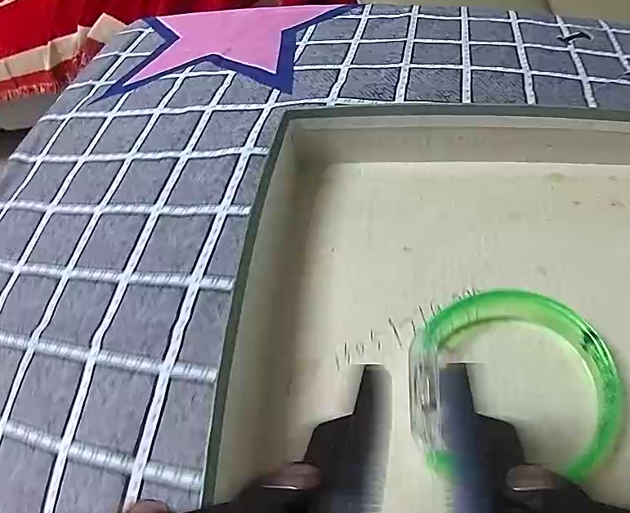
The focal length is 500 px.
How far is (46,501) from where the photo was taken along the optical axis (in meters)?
0.168

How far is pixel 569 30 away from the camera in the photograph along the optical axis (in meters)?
0.325

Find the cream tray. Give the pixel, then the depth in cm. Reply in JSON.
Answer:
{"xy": [576, 137], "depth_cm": 22.0}

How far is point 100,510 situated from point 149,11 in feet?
2.813

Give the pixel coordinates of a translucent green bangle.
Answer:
(605, 371)

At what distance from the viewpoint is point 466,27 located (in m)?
0.340

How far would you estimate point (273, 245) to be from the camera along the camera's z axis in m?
0.207

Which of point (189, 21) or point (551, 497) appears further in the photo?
point (189, 21)

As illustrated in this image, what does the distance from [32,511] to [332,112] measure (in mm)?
225

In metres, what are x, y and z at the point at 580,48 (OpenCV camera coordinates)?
(0.187, -0.153, 0.307)

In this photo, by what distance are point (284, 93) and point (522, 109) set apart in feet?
0.494

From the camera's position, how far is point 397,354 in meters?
0.185

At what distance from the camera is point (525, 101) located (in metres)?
0.271

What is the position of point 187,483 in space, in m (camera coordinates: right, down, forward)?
(-0.050, 0.081, 0.168)

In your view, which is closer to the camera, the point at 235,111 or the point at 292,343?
the point at 292,343

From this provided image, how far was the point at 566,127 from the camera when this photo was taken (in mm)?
217

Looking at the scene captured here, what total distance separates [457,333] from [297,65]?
0.740 ft

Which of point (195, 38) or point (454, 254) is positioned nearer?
point (454, 254)

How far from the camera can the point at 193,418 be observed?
7.24 inches
